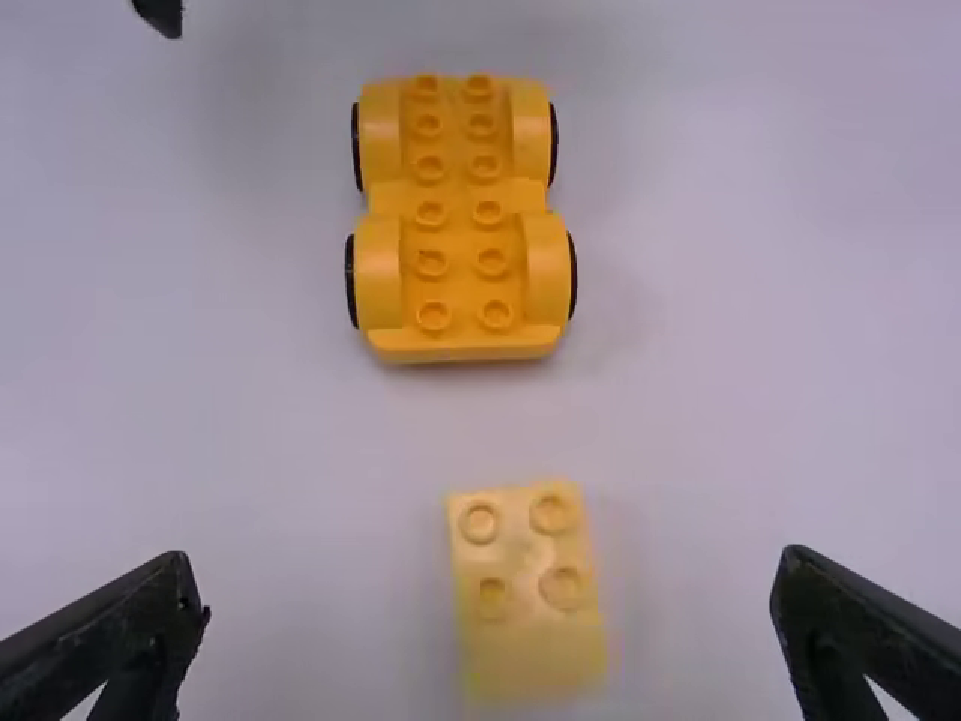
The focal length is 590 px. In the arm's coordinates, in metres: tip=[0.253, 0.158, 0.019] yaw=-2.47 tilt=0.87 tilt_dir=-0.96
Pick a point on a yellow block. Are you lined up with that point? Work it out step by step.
Yellow block: at (529, 603)
Going straight down, the gripper lands at: (475, 594)
Error right in the picture: about 0.012 m
Error up in the picture: about -0.002 m
Picture right, in the arm's axes = (cos(yaw), sin(yaw)) = (cos(-2.47), sin(-2.47)) = (-0.783, -0.622)
Picture up, in the arm's axes = (-sin(yaw), cos(yaw)) = (0.622, -0.783)
Move = error right * picture right + error up * picture up = 0.012 * (-0.783, -0.622) + (-0.002) * (0.622, -0.783) = (-0.011, -0.006) m
Goal = tip + move = (0.253, 0.158) + (-0.011, -0.006) = (0.242, 0.152) m
Length of the move = sqrt((-0.011)^2 + (-0.006)^2) = 0.013 m
Lined up (within 0.02 m)? 0.013 < 0.02, so yes
